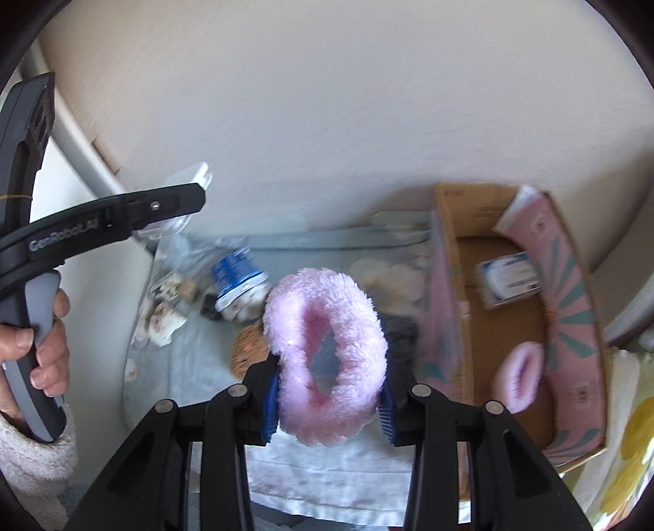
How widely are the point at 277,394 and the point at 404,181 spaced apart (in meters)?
0.279

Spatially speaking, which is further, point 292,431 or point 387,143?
point 387,143

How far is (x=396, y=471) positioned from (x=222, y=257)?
39.4cm

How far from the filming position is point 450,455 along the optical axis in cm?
4.6

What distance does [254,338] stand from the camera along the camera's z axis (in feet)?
0.829

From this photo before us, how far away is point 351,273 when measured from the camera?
1.083 feet

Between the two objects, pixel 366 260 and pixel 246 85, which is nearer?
pixel 246 85

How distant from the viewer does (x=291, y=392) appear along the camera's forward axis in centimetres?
8.9

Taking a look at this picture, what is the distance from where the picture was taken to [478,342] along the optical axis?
234 mm

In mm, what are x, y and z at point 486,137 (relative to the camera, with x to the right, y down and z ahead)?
(169, -146, 194)

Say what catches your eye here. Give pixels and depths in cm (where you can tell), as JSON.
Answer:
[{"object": "blue-and-white packet", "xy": [237, 278], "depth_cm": 30.8}, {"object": "pink fuzzy sock", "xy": [327, 339]}, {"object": "pink cardboard box", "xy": [572, 294]}, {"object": "grey sock", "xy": [403, 331], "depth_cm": 22.7}]

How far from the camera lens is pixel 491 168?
0.730 feet

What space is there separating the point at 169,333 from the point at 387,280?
33.8cm

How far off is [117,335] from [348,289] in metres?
0.459

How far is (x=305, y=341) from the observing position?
0.108 meters

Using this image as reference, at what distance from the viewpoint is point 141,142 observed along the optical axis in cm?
24.6

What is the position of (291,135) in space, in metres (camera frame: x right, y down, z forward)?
(-0.040, -0.163, 0.259)

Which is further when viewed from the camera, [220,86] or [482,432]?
[220,86]
